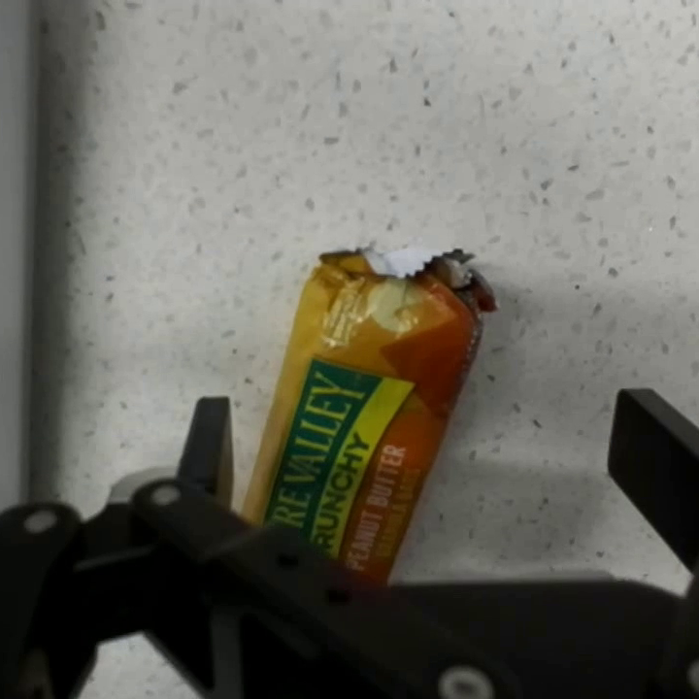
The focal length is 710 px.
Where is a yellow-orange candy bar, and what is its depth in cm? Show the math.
Pixel: (392, 307)
Endpoints: (283, 364), (444, 427)
Span in the image = √((444 - 283)² + (427 - 364)²) = 173 px
Actual span ≈ 4.1 cm
Depth = focal length × actual span / span in the image = 710 × 4.1 / 173 = 16.8 cm
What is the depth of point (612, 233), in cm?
18.6
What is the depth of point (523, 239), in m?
0.18
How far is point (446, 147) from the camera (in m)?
0.17
